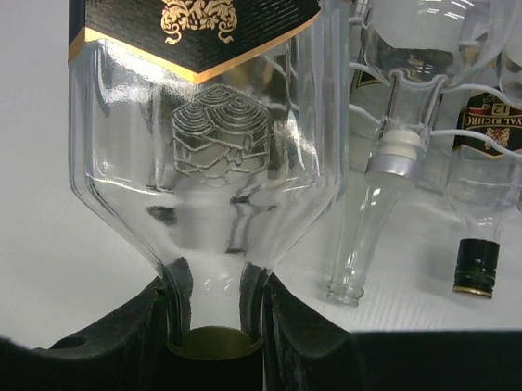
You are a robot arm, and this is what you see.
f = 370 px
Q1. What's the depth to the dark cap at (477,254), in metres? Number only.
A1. 0.303

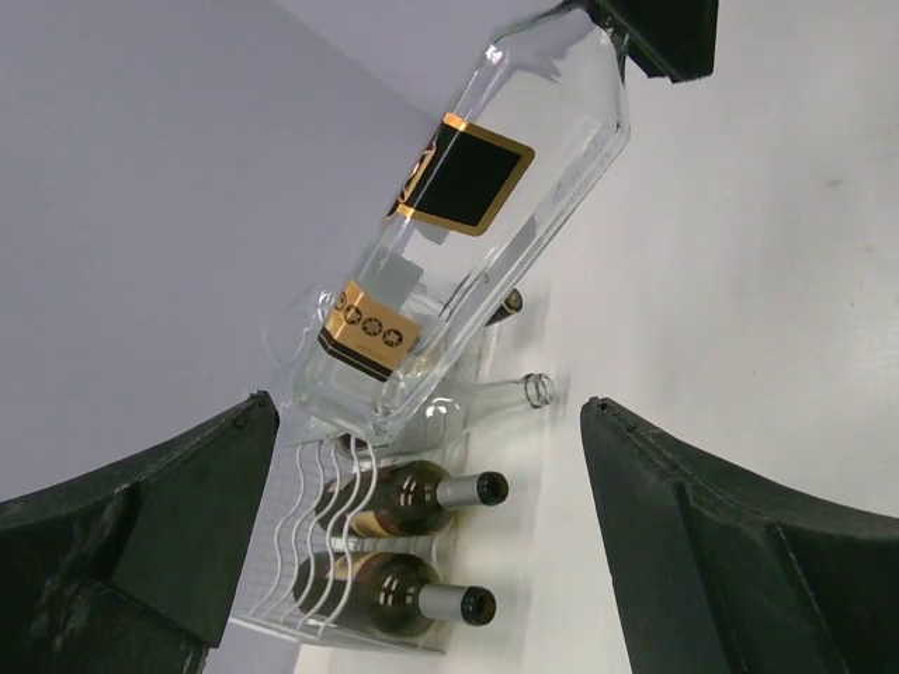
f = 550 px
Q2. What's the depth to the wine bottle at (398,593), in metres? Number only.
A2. 0.479

